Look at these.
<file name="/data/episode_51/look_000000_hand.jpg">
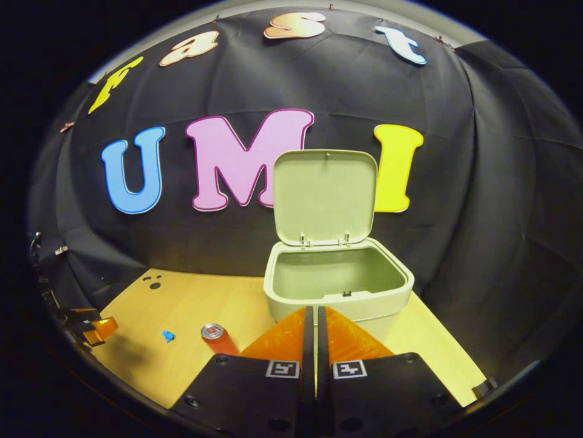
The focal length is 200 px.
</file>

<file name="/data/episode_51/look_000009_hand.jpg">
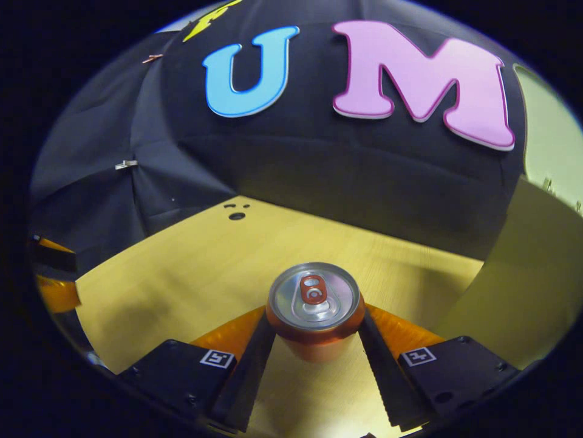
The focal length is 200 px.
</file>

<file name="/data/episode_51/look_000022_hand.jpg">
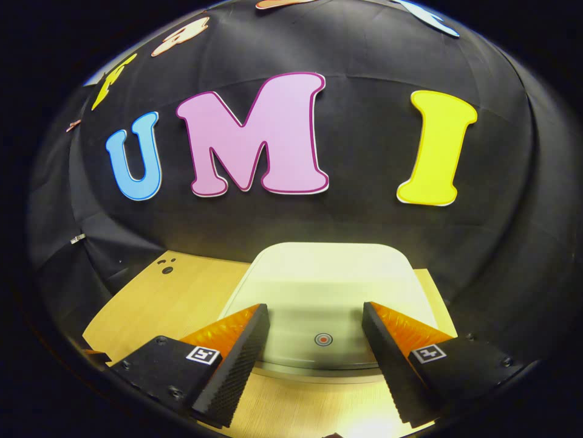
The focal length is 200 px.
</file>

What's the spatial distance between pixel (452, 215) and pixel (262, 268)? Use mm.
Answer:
454 mm
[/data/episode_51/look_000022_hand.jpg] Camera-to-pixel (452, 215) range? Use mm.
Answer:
359 mm
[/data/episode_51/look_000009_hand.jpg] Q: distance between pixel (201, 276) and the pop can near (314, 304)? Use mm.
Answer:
352 mm
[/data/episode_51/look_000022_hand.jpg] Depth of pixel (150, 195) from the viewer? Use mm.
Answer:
513 mm
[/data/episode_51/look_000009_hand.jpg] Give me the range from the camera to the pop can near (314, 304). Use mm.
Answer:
91 mm
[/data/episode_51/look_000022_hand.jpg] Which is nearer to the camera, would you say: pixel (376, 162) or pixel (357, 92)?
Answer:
pixel (357, 92)
